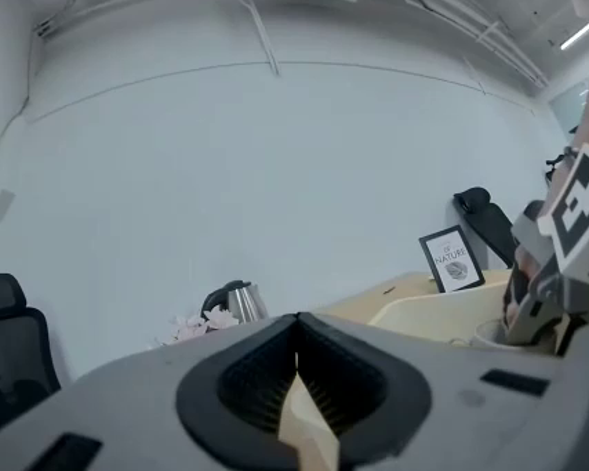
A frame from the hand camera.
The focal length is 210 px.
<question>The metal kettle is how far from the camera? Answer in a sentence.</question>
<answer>That's 55.3 cm.</answer>
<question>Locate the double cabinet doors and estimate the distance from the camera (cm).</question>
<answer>This photo doesn't show any double cabinet doors.</answer>
